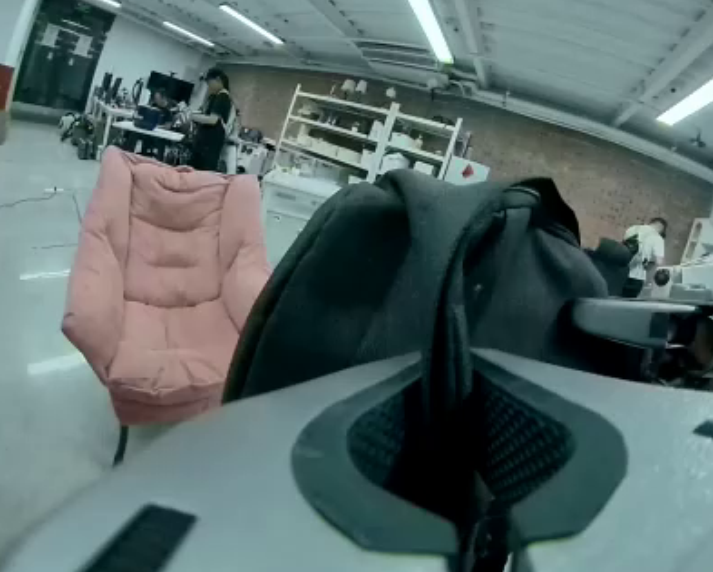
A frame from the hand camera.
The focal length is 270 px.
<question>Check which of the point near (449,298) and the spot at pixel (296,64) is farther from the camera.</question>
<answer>spot at pixel (296,64)</answer>
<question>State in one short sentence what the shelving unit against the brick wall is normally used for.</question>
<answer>A shelving unit is normally used to store and organise items.</answer>
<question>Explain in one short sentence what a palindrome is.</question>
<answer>A palindrome is a word or phrase that reads the same forwards and backwards, such as "level".</answer>
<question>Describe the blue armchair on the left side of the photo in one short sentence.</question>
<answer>The armchair on the left is pink, not blue, and it has a padded, tufted back.</answer>
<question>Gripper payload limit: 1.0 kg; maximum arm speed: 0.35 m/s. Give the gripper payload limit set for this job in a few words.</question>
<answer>1.0 kg</answer>
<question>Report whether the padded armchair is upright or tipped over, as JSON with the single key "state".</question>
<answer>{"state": "upright"}</answer>
